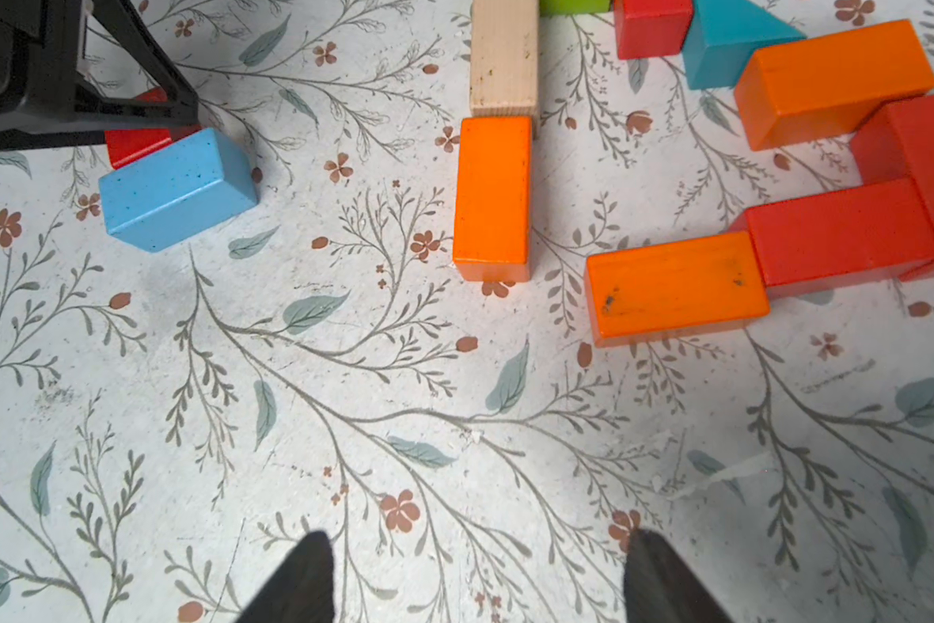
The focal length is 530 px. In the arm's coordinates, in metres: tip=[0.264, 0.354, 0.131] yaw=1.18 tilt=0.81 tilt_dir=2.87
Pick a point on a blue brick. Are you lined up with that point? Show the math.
Blue brick: at (185, 188)
Where the gripper would land, going straight down: (526, 512)
Gap right in the image: about -0.142 m
Gap up in the image: about 0.120 m
Image right, in the arm's axes = (cos(yaw), sin(yaw)) = (cos(1.18), sin(1.18)) = (0.381, 0.925)
Image up, in the arm's axes = (-sin(yaw), cos(yaw)) = (-0.925, 0.381)
Move = gap right * image right + gap up * image up = -0.142 * (0.381, 0.925) + 0.120 * (-0.925, 0.381) = (-0.165, -0.086) m
Target = tip + move = (0.264, 0.354) + (-0.165, -0.086) = (0.099, 0.268) m
Length of the move = sqrt((-0.165)^2 + (-0.086)^2) = 0.186 m
Lined up (within 0.02 m)? 0.186 >= 0.02, so no
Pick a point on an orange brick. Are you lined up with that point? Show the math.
Orange brick: at (491, 232)
Where the gripper would land, going straight down: (526, 512)
Gap right in the image: about -0.010 m
Gap up in the image: about 0.095 m
Image right, in the arm's axes = (cos(yaw), sin(yaw)) = (cos(1.18), sin(1.18)) = (0.381, 0.925)
Image up, in the arm's axes = (-sin(yaw), cos(yaw)) = (-0.925, 0.381)
Move = gap right * image right + gap up * image up = -0.010 * (0.381, 0.925) + 0.095 * (-0.925, 0.381) = (-0.092, 0.027) m
Target = tip + move = (0.264, 0.354) + (-0.092, 0.027) = (0.172, 0.381) m
Length of the move = sqrt((-0.092)^2 + 0.027^2) = 0.096 m
Lined up (within 0.02 m)? 0.096 >= 0.02, so no
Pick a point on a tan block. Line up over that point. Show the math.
Tan block: at (506, 4)
Where the gripper would land, going straight down: (526, 512)
Gap right in the image: about -0.002 m
Gap up in the image: about 0.195 m
Image right, in the arm's axes = (cos(yaw), sin(yaw)) = (cos(1.18), sin(1.18)) = (0.381, 0.925)
Image up, in the arm's axes = (-sin(yaw), cos(yaw)) = (-0.925, 0.381)
Move = gap right * image right + gap up * image up = -0.002 * (0.381, 0.925) + 0.195 * (-0.925, 0.381) = (-0.181, 0.072) m
Target = tip + move = (0.264, 0.354) + (-0.181, 0.072) = (0.083, 0.426) m
Length of the move = sqrt((-0.181)^2 + 0.072^2) = 0.195 m
Lined up to begin with (within 0.02 m)? 0.195 >= 0.02, so no
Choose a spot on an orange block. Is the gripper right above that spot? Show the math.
Orange block: at (813, 86)
Where the gripper would land, going straight down: (526, 512)
Gap right in the image: about 0.116 m
Gap up in the image: about 0.146 m
Image right, in the arm's axes = (cos(yaw), sin(yaw)) = (cos(1.18), sin(1.18)) = (0.381, 0.925)
Image up, in the arm's axes = (-sin(yaw), cos(yaw)) = (-0.925, 0.381)
Move = gap right * image right + gap up * image up = 0.116 * (0.381, 0.925) + 0.146 * (-0.925, 0.381) = (-0.091, 0.163) m
Target = tip + move = (0.264, 0.354) + (-0.091, 0.163) = (0.173, 0.517) m
Length of the move = sqrt((-0.091)^2 + 0.163^2) = 0.187 m
Lined up (within 0.02 m)? 0.187 >= 0.02, so no
